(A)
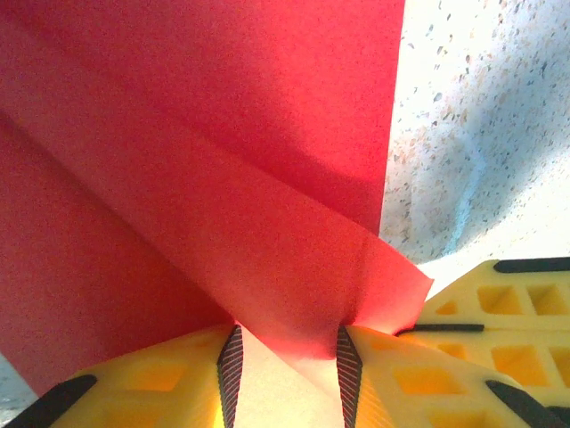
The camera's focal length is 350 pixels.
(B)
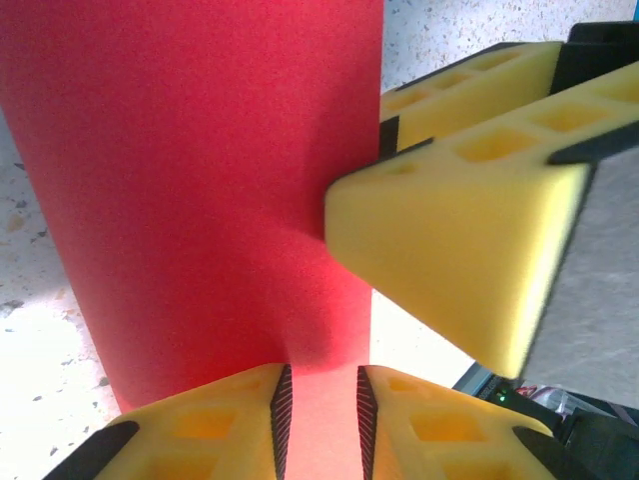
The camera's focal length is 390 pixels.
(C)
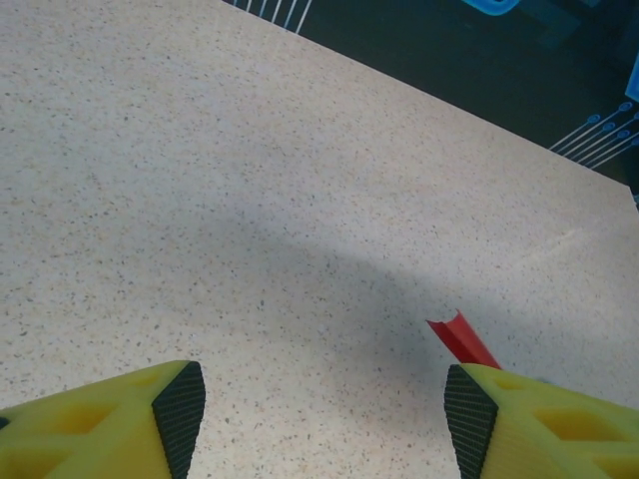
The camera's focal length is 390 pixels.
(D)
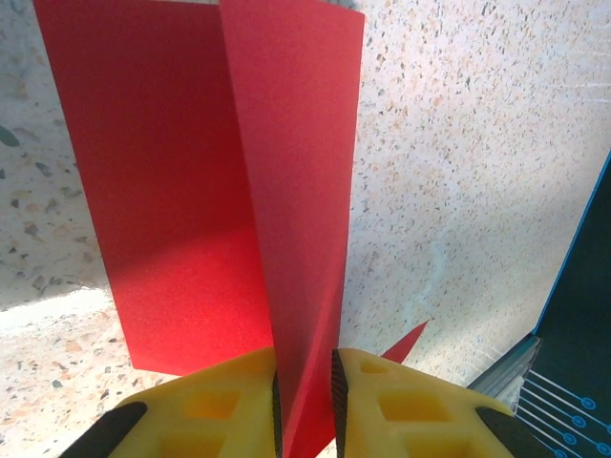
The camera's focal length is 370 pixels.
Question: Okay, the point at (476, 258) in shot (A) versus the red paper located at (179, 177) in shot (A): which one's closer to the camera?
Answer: The red paper located at (179, 177) in shot (A).

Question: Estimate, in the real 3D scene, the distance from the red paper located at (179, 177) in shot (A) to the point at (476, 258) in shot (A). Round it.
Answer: 17cm.

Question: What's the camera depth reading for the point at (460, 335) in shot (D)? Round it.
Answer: 32cm.

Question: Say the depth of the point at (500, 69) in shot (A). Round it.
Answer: 12cm.

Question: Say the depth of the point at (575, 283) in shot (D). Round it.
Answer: 56cm.

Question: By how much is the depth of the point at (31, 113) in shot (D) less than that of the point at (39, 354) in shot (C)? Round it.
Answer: 21cm.

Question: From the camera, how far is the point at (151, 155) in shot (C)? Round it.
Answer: 39cm.

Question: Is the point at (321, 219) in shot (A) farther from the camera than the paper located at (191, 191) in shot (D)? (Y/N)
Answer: N.

